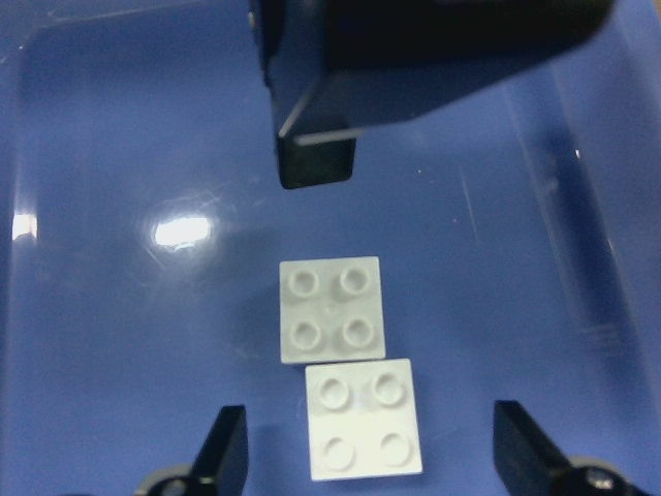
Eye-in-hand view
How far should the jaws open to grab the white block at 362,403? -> roughly 3.1 cm
